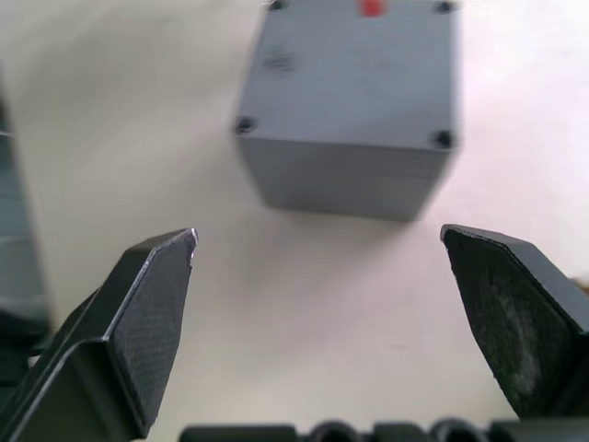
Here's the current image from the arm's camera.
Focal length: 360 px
- Depth of point (123, 328) from the viewer? Answer in a sentence.
- The camera is separated from point (123, 328) by 6.1 cm.
- Tell me if point (516, 343) is nearer to the camera than 3 cm.
- no
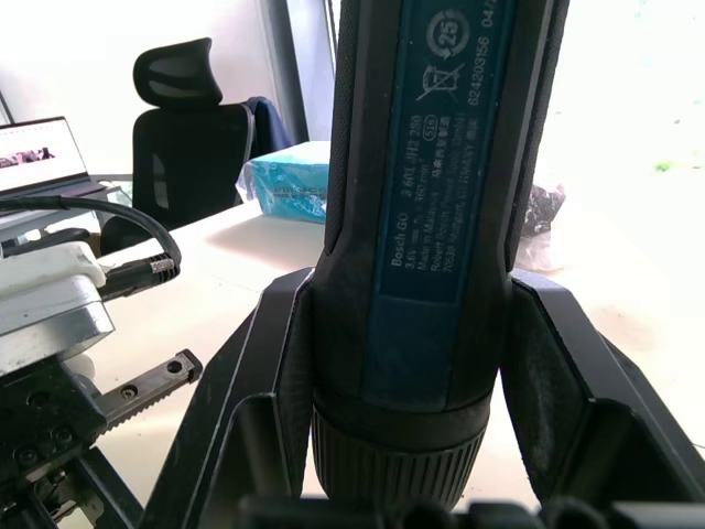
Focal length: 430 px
- Depth of point (509, 255) from the viewer? Answer in a sentence.
- The camera is separated from point (509, 255) by 7.1 cm.
- Tell me if point (371, 391) is nearer to the camera than 3 cm.
- no
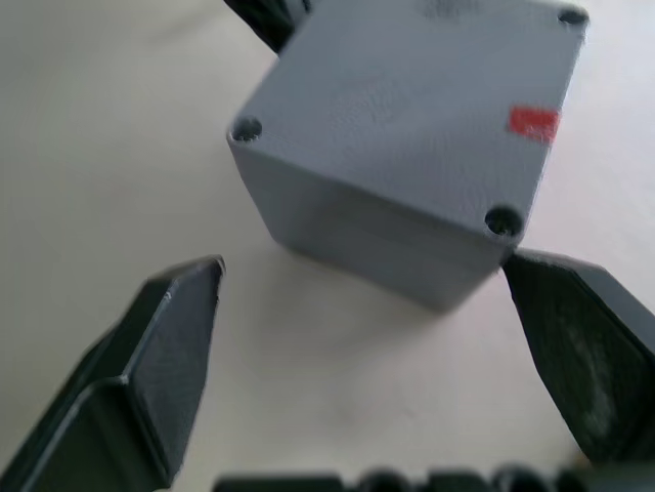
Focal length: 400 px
- Depth of point (215, 292) from the viewer? Answer in a sentence.
- The camera is separated from point (215, 292) by 10.2 cm.
- Tell me if point (383, 319) is nearer to the camera than 30 cm.
- yes
